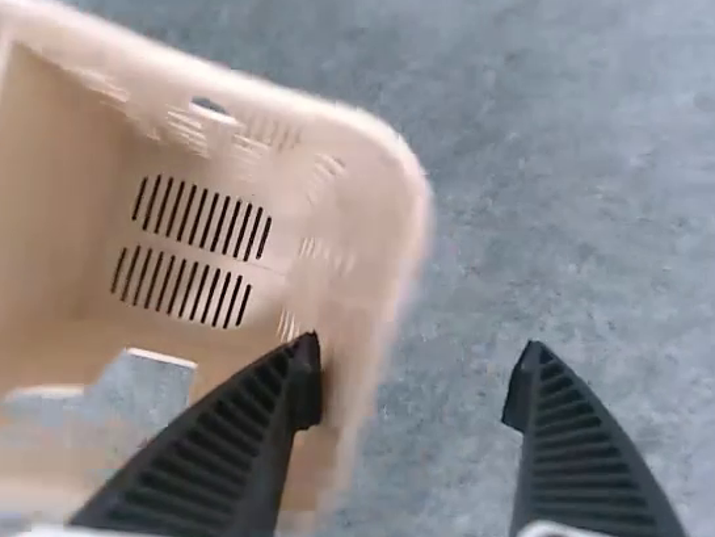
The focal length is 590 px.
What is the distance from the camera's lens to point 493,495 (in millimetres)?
279

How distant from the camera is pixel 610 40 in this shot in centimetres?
28.4

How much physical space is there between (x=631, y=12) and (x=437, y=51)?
101 millimetres

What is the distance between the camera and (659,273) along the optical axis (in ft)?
0.966

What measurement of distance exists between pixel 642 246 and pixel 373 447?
0.161 metres

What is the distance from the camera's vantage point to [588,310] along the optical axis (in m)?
0.287

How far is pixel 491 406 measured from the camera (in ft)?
0.911

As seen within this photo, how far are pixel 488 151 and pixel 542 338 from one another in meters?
0.091

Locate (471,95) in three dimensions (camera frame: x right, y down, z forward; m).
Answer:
(0.052, -0.079, 0.271)

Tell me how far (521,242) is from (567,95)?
0.073 m

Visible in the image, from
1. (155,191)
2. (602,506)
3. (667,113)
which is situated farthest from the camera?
(667,113)

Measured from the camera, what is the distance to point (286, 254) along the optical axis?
23.9cm

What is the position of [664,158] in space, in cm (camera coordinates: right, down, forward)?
(15.0, -5.4, 29.3)

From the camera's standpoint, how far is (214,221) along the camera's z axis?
236mm

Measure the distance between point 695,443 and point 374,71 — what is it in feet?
0.788

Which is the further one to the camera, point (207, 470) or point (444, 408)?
point (444, 408)

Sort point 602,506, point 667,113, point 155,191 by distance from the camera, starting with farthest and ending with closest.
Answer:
point 667,113
point 155,191
point 602,506

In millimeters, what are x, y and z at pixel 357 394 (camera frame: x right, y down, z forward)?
(0, 26, 124)

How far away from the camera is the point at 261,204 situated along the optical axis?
23.6cm

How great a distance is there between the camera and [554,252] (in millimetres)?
282

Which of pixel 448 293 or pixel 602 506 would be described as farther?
pixel 448 293

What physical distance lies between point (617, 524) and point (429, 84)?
219 mm

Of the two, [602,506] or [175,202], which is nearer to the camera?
[602,506]
